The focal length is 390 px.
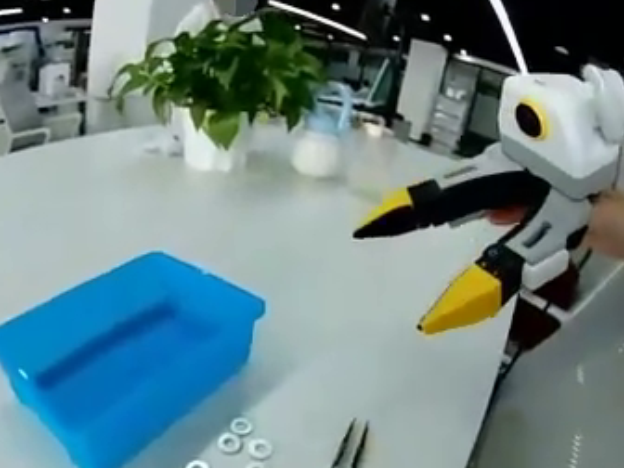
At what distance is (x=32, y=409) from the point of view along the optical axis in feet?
0.62

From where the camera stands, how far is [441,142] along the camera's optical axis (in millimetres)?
5686

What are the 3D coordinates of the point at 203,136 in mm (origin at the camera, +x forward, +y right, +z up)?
(737, -206, 199)

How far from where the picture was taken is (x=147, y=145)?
35.67 inches

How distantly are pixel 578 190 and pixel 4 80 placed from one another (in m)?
2.81

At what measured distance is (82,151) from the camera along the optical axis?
0.85 metres

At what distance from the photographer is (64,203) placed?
532 millimetres

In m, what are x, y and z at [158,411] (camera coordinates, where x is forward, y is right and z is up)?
(0.203, -0.091, -0.103)

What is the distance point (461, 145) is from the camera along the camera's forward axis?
5.57 meters

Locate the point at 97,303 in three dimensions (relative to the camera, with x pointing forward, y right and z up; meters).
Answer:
(0.267, -0.165, -0.048)

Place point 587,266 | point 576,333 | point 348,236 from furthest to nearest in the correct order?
1. point 587,266
2. point 348,236
3. point 576,333

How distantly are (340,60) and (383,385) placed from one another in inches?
224.00

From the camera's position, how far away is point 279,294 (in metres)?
0.39

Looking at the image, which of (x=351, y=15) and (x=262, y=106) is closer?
(x=262, y=106)

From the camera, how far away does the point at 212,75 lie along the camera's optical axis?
63.7 centimetres

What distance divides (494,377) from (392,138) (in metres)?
0.50

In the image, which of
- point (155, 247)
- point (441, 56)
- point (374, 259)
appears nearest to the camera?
point (155, 247)

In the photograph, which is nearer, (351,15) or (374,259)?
(374,259)

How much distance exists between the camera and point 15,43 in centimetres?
334.5

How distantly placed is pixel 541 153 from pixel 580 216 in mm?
44

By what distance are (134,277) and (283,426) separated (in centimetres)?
17.1

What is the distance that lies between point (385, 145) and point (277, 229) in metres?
0.30

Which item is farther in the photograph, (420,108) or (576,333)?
(420,108)
